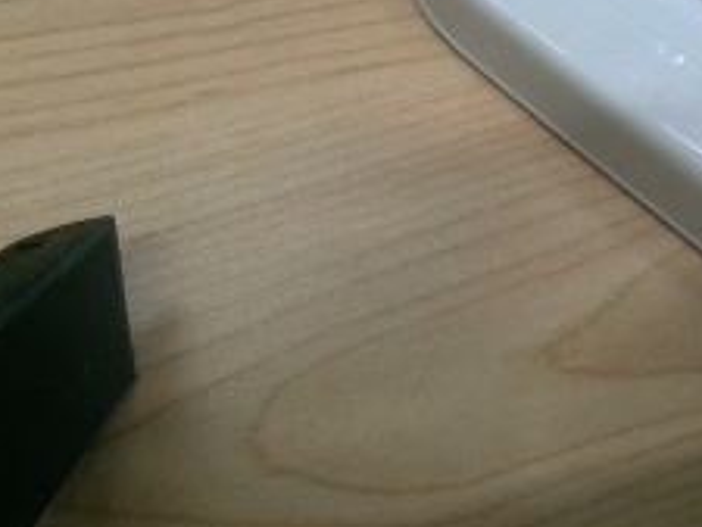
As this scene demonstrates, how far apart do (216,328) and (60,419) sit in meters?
0.03

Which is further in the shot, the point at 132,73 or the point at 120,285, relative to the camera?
the point at 132,73

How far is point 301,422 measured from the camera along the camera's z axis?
0.10 metres

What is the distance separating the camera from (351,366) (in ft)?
0.32

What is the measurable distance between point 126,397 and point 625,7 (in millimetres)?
102

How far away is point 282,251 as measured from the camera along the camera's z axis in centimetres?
10.4

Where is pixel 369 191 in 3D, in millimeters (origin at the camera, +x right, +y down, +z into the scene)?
(3, -12, 107)

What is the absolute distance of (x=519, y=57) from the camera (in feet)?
0.35

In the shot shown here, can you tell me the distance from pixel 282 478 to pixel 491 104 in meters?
0.07

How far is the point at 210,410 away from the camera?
0.10m

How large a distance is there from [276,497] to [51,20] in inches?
3.63

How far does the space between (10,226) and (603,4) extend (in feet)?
0.33

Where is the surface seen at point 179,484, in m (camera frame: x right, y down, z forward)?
(-0.022, 0.029, 0.093)

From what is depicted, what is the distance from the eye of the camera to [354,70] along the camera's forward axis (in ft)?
0.38

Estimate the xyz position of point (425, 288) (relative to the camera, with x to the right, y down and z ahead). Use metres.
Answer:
(0.011, 0.004, 0.101)

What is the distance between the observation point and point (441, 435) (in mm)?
94

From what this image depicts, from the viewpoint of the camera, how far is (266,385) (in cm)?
9.7

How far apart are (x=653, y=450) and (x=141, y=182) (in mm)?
86

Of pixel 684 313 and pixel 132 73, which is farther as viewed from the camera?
pixel 132 73

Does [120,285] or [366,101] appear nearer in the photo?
[120,285]

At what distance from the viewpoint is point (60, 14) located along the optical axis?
123 mm
